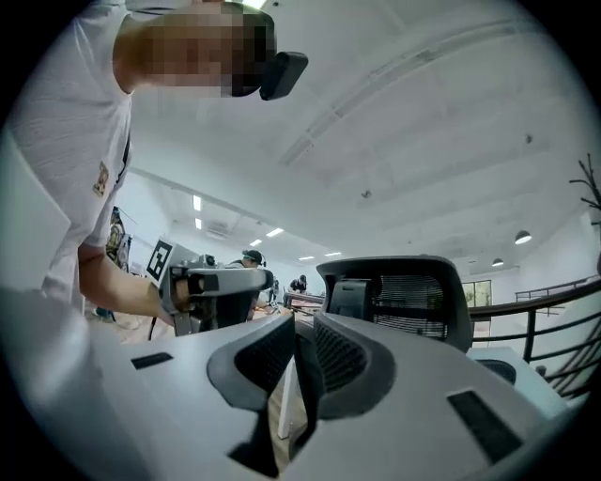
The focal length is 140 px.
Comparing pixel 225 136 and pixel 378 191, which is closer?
pixel 225 136

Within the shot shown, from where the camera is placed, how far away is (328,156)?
105.52 inches

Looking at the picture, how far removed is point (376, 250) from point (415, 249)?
64.46 inches

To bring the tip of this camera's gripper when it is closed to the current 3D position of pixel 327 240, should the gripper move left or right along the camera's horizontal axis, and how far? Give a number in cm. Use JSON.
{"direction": "right", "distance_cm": 63.0}

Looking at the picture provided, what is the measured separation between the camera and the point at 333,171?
3016mm

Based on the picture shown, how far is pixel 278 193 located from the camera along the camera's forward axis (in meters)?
2.911

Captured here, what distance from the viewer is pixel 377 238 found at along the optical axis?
4954 mm

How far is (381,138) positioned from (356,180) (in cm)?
114.6

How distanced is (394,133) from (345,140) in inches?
37.34

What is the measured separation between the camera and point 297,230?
309.3 cm

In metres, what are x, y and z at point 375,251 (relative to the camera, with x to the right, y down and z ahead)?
(2.648, 0.399, 4.861)

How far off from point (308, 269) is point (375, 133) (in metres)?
5.821

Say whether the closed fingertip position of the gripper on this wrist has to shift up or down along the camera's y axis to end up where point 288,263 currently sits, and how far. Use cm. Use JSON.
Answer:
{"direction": "down", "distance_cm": 102.1}

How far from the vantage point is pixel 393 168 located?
8.629 ft

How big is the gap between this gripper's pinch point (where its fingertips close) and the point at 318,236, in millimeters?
3353

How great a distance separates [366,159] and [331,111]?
1256 mm

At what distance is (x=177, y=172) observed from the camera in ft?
6.023

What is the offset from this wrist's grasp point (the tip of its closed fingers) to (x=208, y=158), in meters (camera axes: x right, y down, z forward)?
(-1.744, -1.587, 2.040)

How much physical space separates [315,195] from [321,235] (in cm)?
101.2

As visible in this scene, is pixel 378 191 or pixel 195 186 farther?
pixel 378 191

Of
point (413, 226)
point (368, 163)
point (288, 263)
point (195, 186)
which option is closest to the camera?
point (195, 186)

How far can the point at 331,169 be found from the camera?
9.755 ft

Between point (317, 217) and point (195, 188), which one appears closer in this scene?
point (195, 188)

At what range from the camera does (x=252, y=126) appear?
6.961ft

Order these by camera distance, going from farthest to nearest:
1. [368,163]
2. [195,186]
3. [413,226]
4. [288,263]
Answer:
[288,263]
[413,226]
[368,163]
[195,186]

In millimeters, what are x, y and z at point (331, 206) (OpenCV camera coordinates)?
(764, -929, 3745)

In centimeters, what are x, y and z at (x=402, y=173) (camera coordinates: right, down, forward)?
(227.6, -153.6, 267.9)
